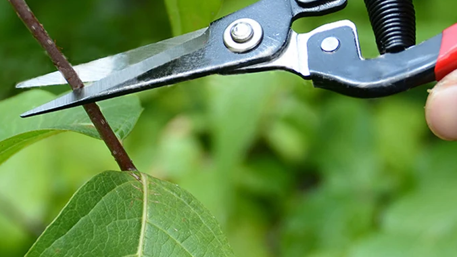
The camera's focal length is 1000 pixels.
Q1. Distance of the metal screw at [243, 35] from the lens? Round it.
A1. 12 inches.

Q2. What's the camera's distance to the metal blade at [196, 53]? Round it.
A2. 12 inches.

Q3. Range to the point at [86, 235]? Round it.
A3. 10 inches.

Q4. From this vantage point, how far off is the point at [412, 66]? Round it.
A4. 11 inches.

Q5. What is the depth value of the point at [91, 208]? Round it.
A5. 10 inches.

